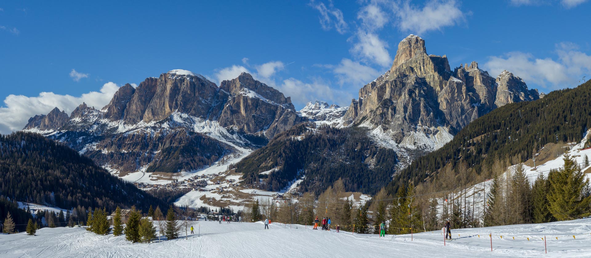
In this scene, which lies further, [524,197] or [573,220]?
[524,197]

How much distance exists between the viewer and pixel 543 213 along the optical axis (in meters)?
69.4

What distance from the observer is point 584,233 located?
42.8 metres

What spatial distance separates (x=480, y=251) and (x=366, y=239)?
61.9 ft

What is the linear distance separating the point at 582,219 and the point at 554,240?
24828 mm

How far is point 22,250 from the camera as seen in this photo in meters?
67.6

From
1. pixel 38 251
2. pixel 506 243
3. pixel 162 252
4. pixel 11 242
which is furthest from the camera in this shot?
pixel 11 242

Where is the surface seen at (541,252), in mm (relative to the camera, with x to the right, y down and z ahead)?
(20485, 10326, 33312)

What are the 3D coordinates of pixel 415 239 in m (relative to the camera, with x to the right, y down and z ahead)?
(14.78, 13.66, 49.34)

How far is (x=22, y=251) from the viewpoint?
2630 inches

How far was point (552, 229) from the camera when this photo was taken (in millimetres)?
46969

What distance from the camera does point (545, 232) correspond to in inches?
1800

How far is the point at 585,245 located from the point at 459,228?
30035 mm

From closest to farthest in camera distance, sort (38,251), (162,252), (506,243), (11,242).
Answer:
(506,243)
(162,252)
(38,251)
(11,242)

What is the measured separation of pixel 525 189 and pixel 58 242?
92.7 m

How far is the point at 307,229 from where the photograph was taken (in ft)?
225

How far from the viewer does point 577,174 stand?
211ft

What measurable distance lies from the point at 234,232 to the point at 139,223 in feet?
59.6

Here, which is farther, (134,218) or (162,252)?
(134,218)

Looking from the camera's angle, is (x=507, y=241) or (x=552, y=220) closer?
(x=507, y=241)

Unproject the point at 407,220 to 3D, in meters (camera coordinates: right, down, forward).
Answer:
(21.40, 17.47, 76.75)

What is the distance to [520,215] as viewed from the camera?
75188 mm

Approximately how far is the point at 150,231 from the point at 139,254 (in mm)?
13388
